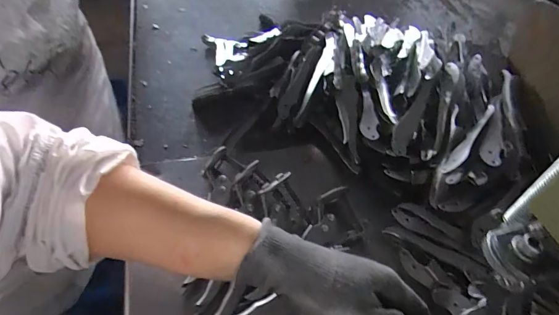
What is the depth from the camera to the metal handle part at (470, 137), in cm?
41.7
